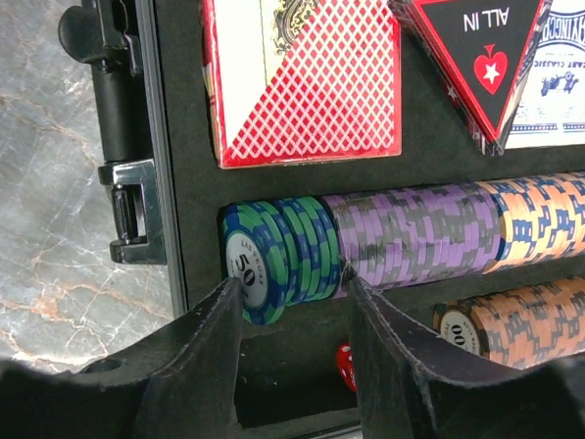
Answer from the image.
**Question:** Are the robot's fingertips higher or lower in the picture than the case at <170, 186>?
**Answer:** lower

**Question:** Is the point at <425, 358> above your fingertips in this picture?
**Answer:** no

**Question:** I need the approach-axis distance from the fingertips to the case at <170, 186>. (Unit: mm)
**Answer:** 20

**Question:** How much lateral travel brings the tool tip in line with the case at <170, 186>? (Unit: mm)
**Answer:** left by 41

